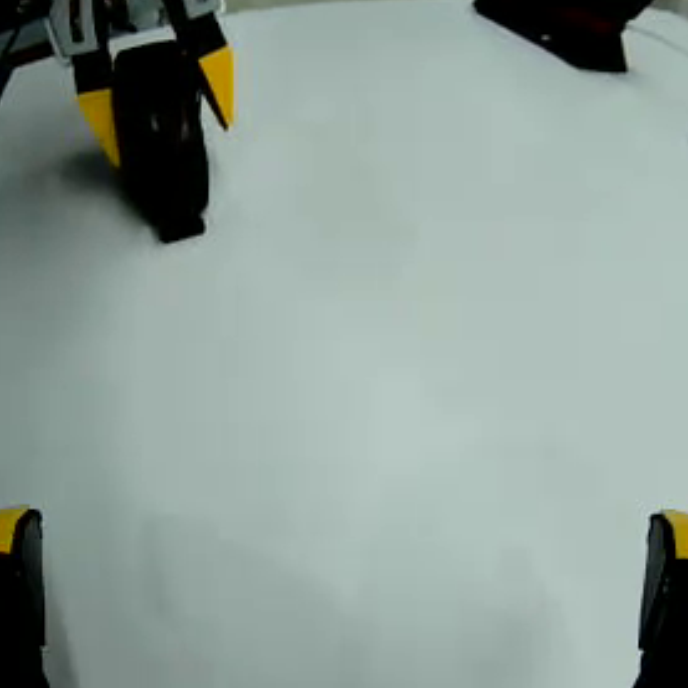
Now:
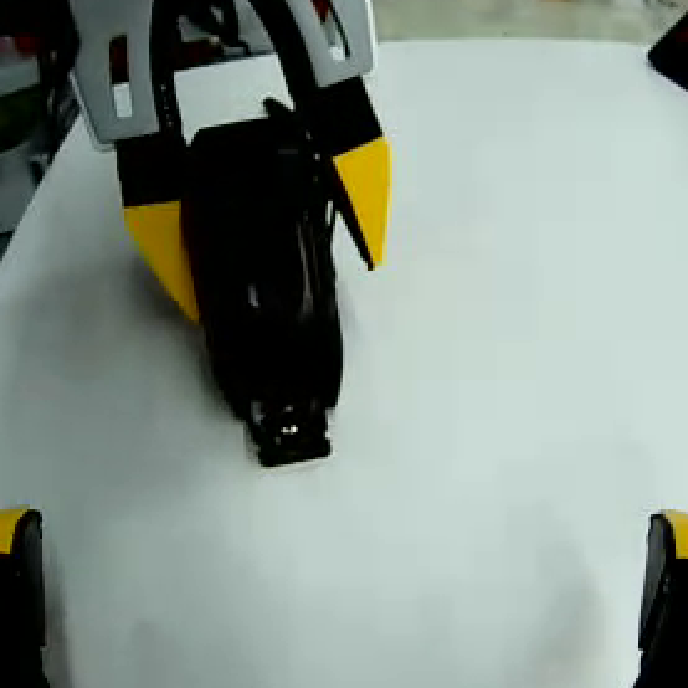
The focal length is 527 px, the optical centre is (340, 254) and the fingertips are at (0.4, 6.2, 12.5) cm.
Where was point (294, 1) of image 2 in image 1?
out of view
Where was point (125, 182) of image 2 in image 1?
[78, 80]
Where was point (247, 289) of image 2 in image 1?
[150, 118]
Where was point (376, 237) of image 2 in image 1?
[227, 105]
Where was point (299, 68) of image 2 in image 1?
[177, 10]
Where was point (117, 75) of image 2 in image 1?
[74, 19]
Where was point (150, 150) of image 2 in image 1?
[92, 61]
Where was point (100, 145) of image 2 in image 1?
[63, 59]
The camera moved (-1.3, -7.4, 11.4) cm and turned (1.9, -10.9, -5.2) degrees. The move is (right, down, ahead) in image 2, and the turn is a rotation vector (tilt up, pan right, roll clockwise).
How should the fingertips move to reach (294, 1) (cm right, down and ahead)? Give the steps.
Same point in image 1: out of view, so can't triangulate
Estimated depth: about 15.8 cm
Right of the camera: about -1.5 cm
Down from the camera: about -8.3 cm
Offset = (right, down, depth) - fingertips = (-1.5, -8.3, 15.8) - (0.4, 6.2, 12.5) = (-1.9, -14.5, 3.3) cm
Between the fingers? no
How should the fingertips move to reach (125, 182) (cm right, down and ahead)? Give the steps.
Same point in image 1: (78, 80)
Lens distortion: too large to triangulate
Estimated depth: about 16.7 cm
Right of the camera: about -7.3 cm
Down from the camera: about -2.5 cm
Offset = (right, down, depth) - fingertips = (-7.3, -2.5, 16.7) - (0.4, 6.2, 12.5) = (-7.7, -8.7, 4.2) cm
Between the fingers? no
